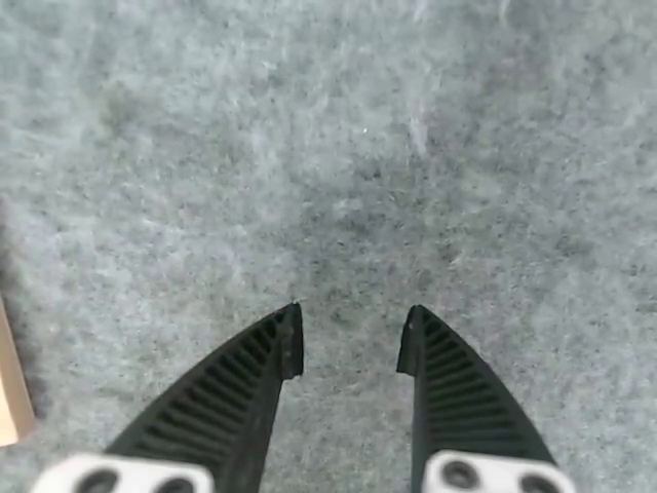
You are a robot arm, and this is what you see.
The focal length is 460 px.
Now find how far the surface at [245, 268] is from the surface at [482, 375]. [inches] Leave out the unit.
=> 2.8
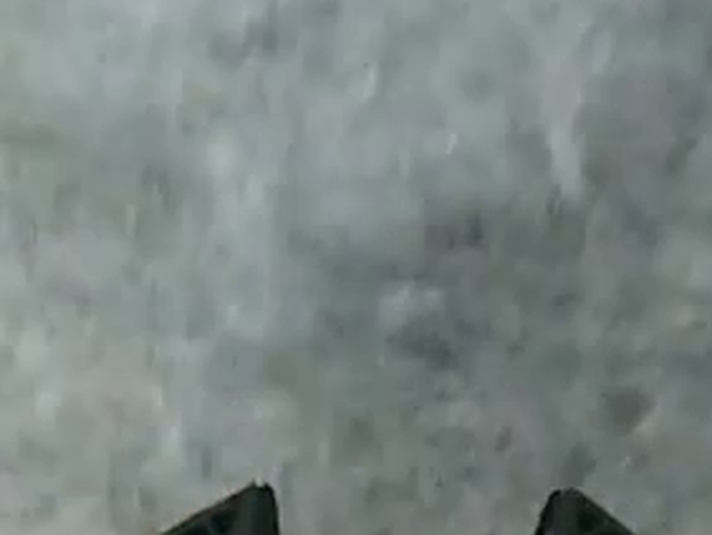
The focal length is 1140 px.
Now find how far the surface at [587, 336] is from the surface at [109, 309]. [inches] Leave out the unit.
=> 2.6
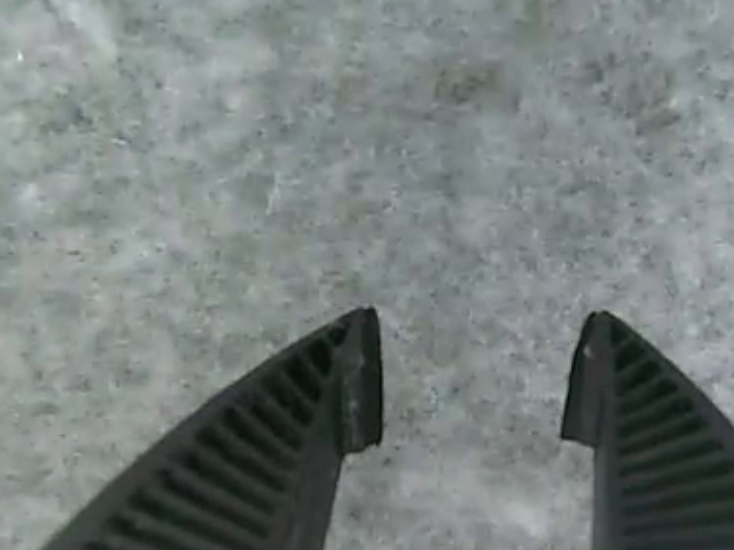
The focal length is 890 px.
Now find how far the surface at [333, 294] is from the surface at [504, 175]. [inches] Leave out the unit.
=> 1.4
